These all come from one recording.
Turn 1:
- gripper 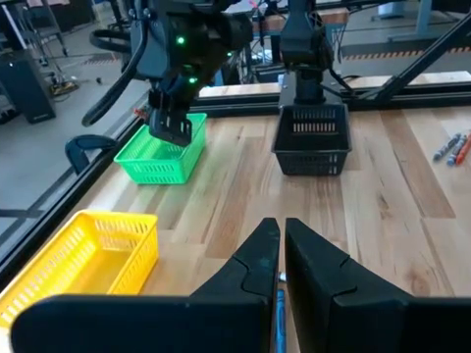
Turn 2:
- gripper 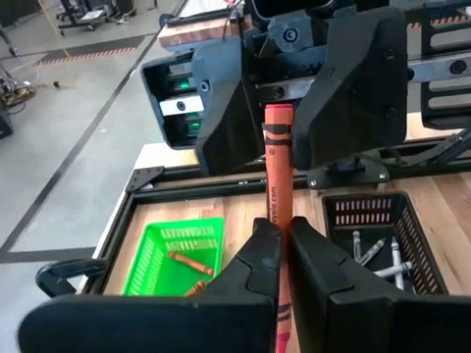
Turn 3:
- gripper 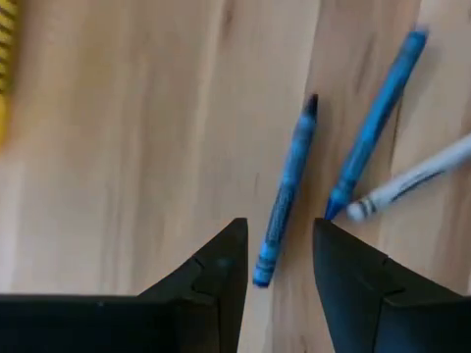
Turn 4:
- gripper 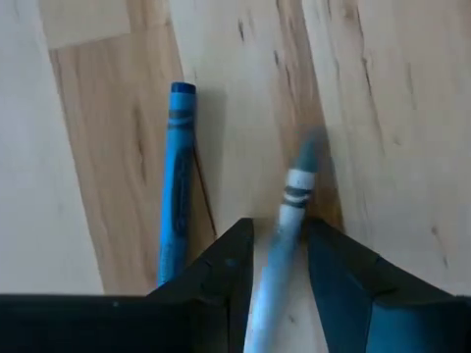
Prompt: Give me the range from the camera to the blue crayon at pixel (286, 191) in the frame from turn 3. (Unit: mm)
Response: 141

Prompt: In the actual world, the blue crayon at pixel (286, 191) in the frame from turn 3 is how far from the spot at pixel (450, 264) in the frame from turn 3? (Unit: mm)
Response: 84

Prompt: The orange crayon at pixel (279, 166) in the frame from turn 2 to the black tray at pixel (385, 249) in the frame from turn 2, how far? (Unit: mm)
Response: 375

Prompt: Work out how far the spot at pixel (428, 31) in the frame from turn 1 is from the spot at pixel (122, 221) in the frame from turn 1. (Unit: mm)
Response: 4290

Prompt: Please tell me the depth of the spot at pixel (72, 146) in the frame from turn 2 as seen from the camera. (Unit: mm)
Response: 2577

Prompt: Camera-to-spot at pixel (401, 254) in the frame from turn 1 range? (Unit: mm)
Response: 341

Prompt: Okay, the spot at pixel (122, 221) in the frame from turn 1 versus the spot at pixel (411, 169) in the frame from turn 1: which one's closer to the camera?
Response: spot at pixel (122, 221) in the frame from turn 1

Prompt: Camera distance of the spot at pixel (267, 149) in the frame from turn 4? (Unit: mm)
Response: 105

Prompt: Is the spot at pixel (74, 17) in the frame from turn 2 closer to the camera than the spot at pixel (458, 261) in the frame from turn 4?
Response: no

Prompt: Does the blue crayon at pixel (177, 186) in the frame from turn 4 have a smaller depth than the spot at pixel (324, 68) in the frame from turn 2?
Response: yes

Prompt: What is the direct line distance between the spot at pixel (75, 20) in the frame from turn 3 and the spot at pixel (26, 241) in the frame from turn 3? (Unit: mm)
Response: 114

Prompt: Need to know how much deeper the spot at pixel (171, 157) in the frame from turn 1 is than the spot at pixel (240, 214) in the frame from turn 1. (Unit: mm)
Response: 179

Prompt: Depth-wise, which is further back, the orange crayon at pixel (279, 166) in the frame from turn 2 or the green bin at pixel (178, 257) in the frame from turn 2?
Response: green bin

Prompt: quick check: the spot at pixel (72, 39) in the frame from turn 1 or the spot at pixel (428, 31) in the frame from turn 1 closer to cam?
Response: spot at pixel (428, 31) in the frame from turn 1

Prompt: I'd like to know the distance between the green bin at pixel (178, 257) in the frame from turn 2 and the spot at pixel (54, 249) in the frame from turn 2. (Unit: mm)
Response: 1612

